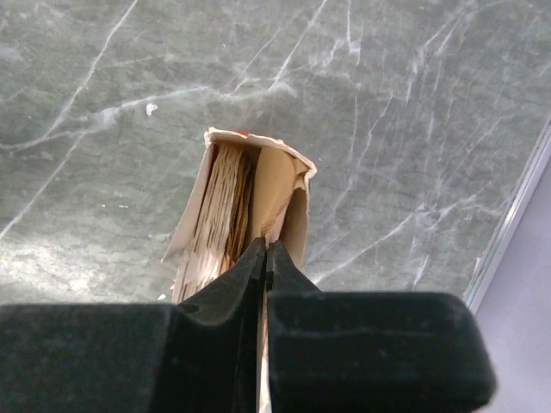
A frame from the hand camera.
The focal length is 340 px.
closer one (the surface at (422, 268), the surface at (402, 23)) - The surface at (402, 23).
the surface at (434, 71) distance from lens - 29.8 cm.
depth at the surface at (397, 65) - 29.1 cm.
